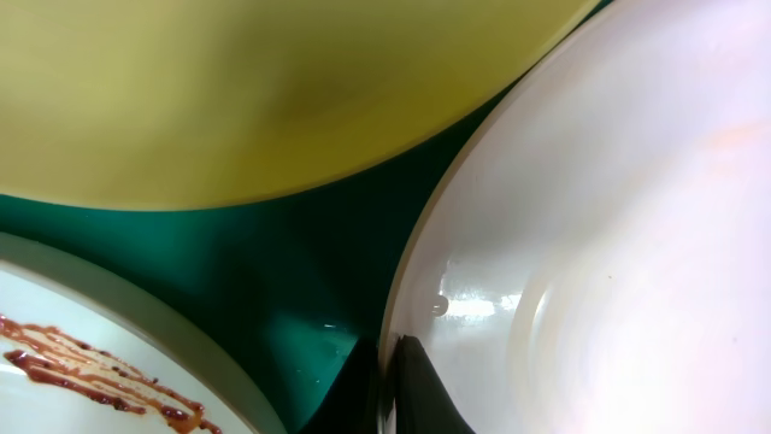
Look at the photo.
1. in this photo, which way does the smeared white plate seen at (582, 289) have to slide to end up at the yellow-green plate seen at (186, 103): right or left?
Left.
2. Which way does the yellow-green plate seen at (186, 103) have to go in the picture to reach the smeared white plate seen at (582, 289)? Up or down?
Down.
